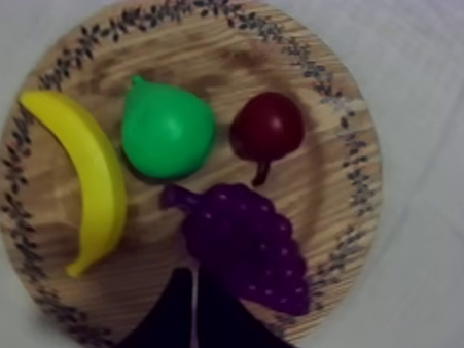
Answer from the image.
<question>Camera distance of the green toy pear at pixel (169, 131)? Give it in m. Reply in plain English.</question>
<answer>That's 0.261 meters.</answer>
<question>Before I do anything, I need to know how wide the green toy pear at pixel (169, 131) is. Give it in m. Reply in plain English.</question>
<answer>About 0.065 meters across.</answer>
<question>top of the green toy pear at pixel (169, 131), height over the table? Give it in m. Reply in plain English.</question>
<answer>Its top is 0.062 meters up.</answer>
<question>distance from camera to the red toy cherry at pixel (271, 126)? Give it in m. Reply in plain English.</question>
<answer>Close to 0.271 meters.</answer>
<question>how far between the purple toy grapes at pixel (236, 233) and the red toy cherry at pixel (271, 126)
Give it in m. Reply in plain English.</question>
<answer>Around 0.078 meters.</answer>
